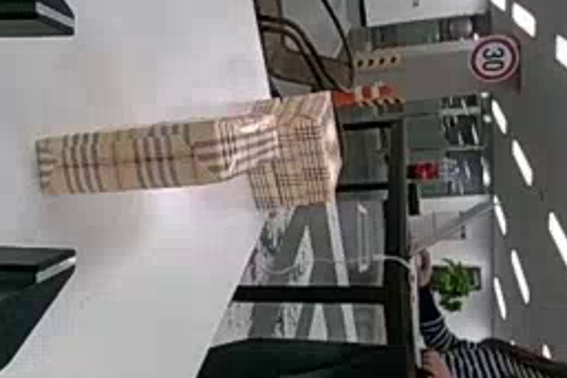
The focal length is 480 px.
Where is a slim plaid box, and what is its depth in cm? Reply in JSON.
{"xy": [168, 155], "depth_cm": 23.2}
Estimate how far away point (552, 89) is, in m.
5.461
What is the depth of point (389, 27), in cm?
762.8
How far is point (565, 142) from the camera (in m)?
5.211
